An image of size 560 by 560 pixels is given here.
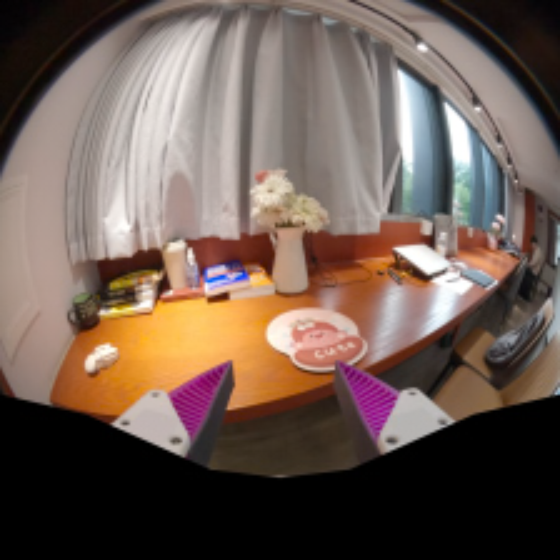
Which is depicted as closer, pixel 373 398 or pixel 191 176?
pixel 373 398

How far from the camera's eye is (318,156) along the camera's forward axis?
2.393ft

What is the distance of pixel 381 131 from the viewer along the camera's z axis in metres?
0.79

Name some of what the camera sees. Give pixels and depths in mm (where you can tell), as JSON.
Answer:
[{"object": "tabletop", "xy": [226, 351], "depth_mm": 459}, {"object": "dark jar", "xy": [86, 308]}, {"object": "cup", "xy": [176, 261], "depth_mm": 656}]

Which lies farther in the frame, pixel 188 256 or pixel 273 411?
pixel 188 256

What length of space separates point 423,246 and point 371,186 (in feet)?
1.66

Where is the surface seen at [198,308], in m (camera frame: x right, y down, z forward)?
(-0.247, 0.089, 0.626)

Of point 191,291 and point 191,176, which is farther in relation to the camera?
point 191,291

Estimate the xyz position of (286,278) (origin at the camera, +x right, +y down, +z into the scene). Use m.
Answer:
(0.018, -0.002, 0.703)

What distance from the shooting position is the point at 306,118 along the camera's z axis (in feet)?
2.32

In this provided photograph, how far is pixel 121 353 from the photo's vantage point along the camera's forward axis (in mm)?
406

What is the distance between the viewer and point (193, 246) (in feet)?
2.56

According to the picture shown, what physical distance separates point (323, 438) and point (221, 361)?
2.927 feet

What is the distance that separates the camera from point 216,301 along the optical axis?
2.204 ft

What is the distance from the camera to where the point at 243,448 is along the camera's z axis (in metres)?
0.85

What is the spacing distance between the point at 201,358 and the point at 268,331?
177 millimetres

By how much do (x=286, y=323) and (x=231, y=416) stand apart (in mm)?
285

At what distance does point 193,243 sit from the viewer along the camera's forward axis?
0.78 meters
